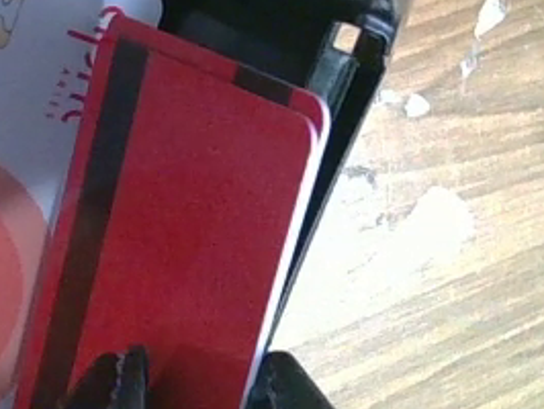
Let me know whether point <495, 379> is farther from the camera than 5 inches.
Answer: Yes
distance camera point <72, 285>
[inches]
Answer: 4.4 inches
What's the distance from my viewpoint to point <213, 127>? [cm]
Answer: 8.9 centimeters
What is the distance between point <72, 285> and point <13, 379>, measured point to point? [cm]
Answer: 2.4 centimeters
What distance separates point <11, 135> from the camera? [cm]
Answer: 11.1 centimeters
